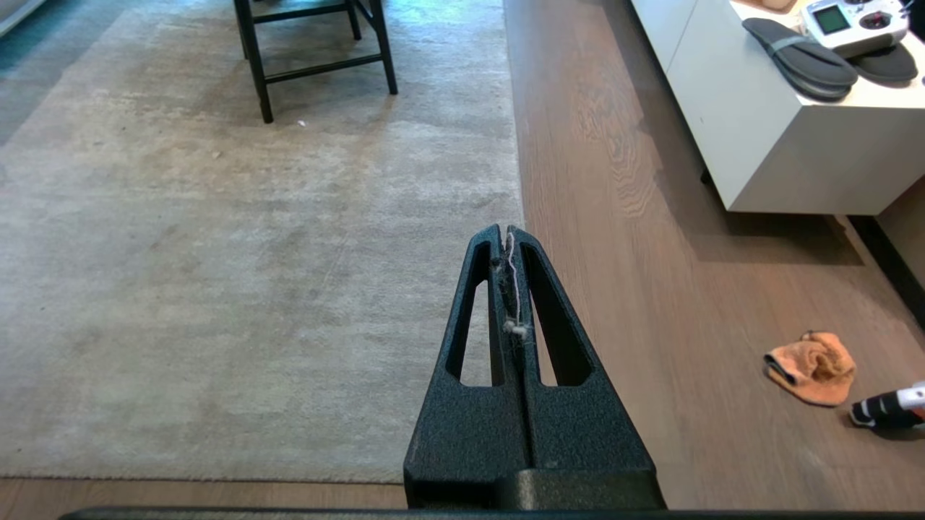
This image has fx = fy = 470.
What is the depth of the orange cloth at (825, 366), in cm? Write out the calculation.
Real span ≈ 14.3 cm
Opposite edges: (784, 388), (849, 355)
Span in the image = sqrt((849 - 784)^2 + (388 - 355)^2) = 73 px
Distance from the camera = focal length * real span / span in the image = 470 * 14.3 / 73 = 92.1 cm
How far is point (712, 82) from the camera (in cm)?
120.1
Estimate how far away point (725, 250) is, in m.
1.191
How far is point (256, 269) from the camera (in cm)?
108.9
